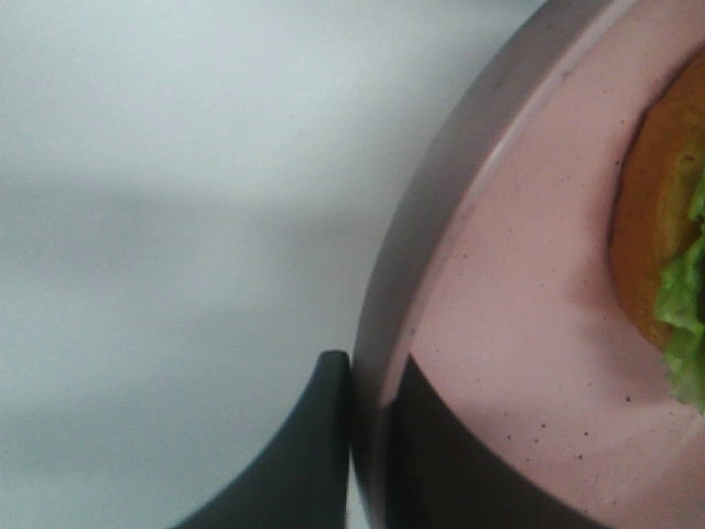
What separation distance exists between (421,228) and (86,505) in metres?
0.181

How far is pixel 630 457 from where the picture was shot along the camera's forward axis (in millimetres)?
162

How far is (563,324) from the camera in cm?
14.4

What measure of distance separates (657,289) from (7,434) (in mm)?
198

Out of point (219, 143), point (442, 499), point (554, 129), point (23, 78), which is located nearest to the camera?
point (442, 499)

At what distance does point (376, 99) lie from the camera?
19.3cm

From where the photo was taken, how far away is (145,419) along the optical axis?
19.8 cm

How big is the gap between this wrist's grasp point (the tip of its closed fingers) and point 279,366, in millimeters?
98

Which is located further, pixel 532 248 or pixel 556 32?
pixel 532 248

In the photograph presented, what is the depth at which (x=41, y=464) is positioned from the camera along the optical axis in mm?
188

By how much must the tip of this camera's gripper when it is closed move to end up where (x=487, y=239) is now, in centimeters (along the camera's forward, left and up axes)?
(0.3, -3.0, 3.2)

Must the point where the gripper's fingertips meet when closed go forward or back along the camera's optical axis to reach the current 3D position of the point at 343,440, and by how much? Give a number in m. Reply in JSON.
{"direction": "back", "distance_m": 0.028}

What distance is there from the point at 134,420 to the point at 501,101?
0.173m

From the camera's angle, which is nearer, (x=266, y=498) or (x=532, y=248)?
(x=266, y=498)

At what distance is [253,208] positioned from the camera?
0.189m

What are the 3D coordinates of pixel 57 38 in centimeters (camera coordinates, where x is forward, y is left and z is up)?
(15.3, 8.1, 5.7)

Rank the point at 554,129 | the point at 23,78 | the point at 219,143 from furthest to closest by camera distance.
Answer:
the point at 219,143, the point at 23,78, the point at 554,129

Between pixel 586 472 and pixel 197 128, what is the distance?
154mm

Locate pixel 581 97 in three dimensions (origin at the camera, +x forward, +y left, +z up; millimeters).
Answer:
(118, -48, 31)

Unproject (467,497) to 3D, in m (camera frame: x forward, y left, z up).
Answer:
(0.066, -0.014, -0.030)

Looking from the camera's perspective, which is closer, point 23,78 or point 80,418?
point 23,78

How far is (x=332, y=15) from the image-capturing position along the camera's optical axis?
0.588ft

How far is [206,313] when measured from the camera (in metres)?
0.195

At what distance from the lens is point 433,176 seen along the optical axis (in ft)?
0.297

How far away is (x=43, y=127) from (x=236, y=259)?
2.76 inches

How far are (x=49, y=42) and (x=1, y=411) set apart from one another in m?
0.115

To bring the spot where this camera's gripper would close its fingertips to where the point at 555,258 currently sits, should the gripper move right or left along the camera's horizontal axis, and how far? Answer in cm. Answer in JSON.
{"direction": "right", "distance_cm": 5.0}
